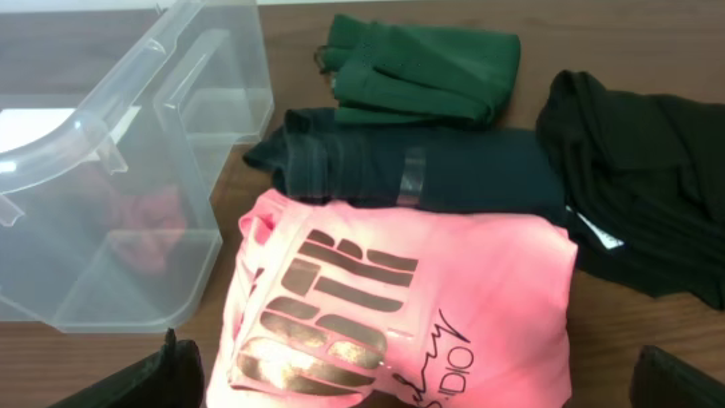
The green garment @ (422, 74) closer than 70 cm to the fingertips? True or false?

true

